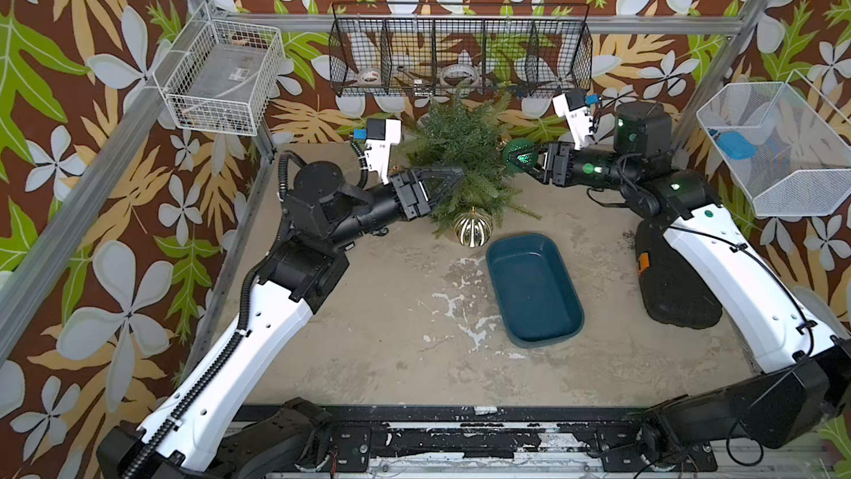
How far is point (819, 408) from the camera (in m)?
0.440
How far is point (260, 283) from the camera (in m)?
0.485
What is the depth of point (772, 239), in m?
0.887
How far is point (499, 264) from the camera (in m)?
0.987
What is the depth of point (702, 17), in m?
0.958
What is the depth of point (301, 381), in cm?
83.4
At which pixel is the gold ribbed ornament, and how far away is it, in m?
(473, 229), 0.754 m
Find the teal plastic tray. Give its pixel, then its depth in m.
(536, 295), 0.947 m
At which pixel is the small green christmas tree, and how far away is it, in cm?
(458, 125), 79.4 cm
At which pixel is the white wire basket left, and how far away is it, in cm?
(216, 73), 87.6 cm
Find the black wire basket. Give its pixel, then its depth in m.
(436, 48), 0.990 m
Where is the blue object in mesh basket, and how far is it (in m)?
(737, 145), 0.877 m
